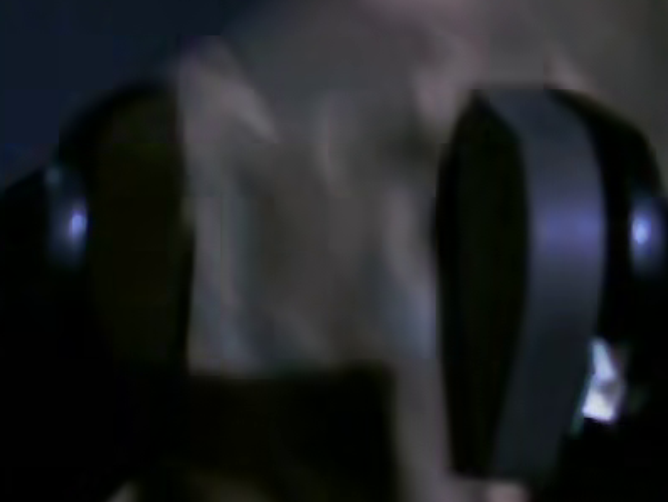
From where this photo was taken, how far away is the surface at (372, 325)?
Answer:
~17.2cm.
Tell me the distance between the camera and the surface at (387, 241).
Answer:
~17.5cm.
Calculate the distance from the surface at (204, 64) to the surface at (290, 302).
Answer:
~5.4cm.
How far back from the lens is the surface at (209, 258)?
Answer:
~18.0cm.
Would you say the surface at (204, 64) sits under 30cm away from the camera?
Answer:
Yes.
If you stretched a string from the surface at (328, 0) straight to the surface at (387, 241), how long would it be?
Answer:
~5.4cm.
